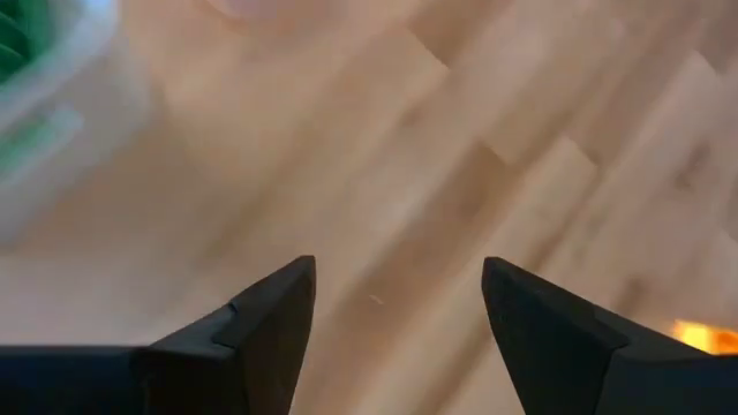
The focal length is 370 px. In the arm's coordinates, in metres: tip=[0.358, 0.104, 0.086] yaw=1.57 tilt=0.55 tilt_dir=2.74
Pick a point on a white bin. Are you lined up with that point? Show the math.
White bin: pixel (75, 96)
Spot straight below the gripper: (348, 273)
Offset right in the image: about -0.136 m
Offset up in the image: about 0.085 m
Image right, in the arm's axes = (cos(yaw), sin(yaw)) = (cos(1.57), sin(1.57)) = (0.001, 1.000)
Image up, in the arm's axes = (-sin(yaw), cos(yaw)) = (-1.000, 0.001)
Move = offset right * image right + offset up * image up = -0.136 * (0.001, 1.000) + 0.085 * (-1.000, 0.001) = (-0.085, -0.136) m
Target = tip + move = (0.358, 0.104) + (-0.085, -0.136) = (0.273, -0.032) m
Length of the move = sqrt((-0.085)^2 + (-0.136)^2) = 0.160 m
Lined up (within 0.02 m)? 0.160 >= 0.02, so no
